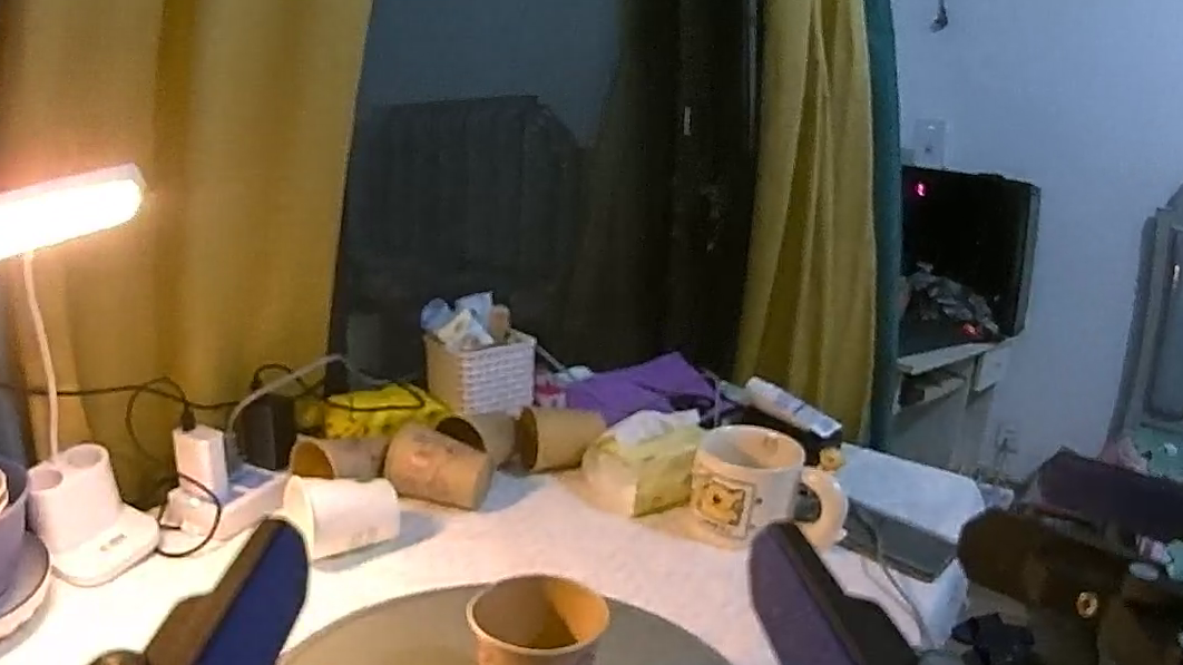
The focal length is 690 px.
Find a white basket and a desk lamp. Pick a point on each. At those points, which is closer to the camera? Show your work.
White basket: pixel (486, 380), depth: about 74.9 cm
Desk lamp: pixel (90, 530), depth: about 47.9 cm
Comparison: 47.9 < 74.9
Closer: desk lamp
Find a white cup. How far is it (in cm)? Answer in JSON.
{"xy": [344, 516], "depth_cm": 52.0}
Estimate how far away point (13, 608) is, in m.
0.361
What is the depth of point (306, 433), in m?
0.695
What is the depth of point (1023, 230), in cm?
154.9
